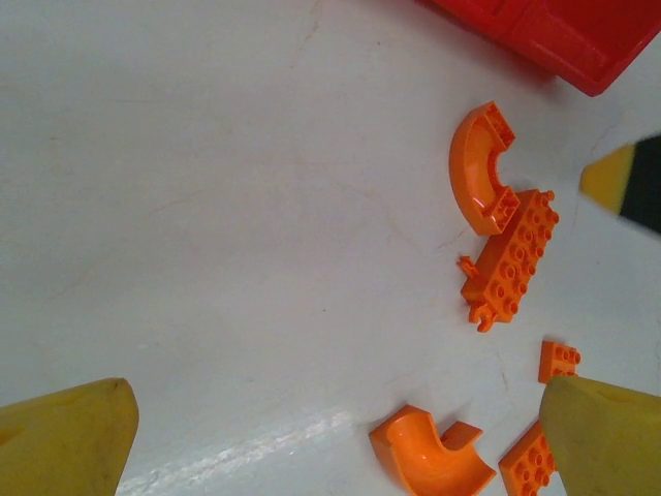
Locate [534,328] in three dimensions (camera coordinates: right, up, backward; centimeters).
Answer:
(15.3, -6.1, -30.3)

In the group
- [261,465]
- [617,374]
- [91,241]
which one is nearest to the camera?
[91,241]

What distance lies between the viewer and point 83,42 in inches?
6.46

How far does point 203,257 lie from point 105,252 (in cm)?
3.9

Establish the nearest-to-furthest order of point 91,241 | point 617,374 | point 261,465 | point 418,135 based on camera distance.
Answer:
point 91,241 < point 261,465 < point 418,135 < point 617,374

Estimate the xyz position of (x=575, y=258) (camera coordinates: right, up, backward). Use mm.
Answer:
(206, -10, -339)

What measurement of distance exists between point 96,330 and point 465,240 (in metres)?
0.217

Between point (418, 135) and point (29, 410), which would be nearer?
point (29, 410)

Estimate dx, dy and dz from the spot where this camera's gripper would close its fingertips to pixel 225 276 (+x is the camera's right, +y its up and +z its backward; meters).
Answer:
(-0.050, 0.021, -0.094)

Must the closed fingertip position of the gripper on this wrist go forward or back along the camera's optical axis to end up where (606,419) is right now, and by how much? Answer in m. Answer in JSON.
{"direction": "back", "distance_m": 0.021}

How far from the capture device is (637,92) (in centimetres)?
42.2

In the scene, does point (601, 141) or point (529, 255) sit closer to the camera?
point (529, 255)

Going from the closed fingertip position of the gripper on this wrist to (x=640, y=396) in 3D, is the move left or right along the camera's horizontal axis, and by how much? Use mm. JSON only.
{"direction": "right", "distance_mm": 58}

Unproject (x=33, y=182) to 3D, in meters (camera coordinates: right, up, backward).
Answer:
(-0.113, 0.025, -0.152)

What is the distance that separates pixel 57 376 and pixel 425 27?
0.918 feet

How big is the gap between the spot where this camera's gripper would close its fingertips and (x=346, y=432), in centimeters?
13.6

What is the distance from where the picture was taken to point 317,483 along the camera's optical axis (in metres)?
0.203

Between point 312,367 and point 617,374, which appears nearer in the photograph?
point 312,367

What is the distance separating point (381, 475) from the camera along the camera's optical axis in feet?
0.733

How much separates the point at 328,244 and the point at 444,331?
9.9 cm

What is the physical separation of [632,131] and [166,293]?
466 millimetres

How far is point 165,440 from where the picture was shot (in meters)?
0.169

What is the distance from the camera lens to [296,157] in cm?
21.1

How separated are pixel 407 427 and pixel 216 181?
0.164 m

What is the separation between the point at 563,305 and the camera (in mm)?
325

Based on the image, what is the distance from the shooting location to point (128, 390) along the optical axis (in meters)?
0.093

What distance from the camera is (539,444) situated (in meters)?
0.283
